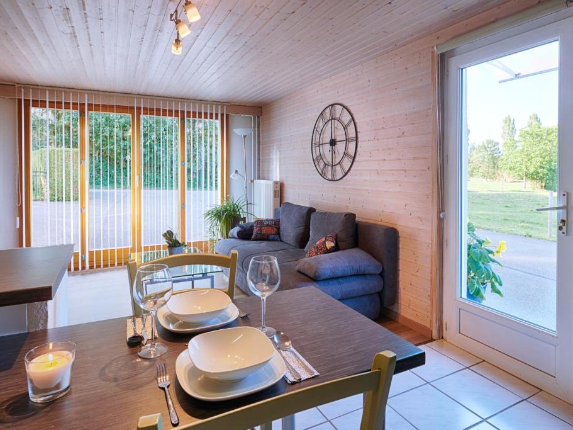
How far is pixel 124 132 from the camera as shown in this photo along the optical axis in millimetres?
5240

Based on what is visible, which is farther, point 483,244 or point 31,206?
point 31,206

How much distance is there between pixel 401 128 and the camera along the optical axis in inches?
125

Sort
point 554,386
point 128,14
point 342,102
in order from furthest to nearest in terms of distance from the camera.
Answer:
point 342,102 → point 128,14 → point 554,386

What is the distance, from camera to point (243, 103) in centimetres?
584

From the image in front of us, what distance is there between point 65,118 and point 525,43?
524 cm

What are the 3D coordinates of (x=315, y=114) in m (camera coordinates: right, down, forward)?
(0.36, -1.25, 4.50)

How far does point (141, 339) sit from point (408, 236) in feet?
8.49

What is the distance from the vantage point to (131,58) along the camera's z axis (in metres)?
3.58

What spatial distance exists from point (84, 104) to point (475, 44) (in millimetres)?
4823

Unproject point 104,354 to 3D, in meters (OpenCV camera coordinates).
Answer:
(-0.50, 0.38, 0.98)

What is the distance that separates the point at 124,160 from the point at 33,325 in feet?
13.9

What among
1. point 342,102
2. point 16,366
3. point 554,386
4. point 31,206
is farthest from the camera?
point 31,206

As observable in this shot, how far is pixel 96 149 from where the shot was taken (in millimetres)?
5072

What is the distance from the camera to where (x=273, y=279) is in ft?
3.74

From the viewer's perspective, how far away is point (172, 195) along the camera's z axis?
18.1 feet

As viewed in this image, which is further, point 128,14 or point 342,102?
point 342,102

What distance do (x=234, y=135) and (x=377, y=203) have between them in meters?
3.25

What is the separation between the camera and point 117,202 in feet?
17.1

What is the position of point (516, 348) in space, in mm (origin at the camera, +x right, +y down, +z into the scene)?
(1520, 880, 2378)

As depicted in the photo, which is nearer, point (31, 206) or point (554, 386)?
point (554, 386)

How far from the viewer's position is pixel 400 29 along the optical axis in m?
2.80

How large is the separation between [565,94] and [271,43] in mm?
2195
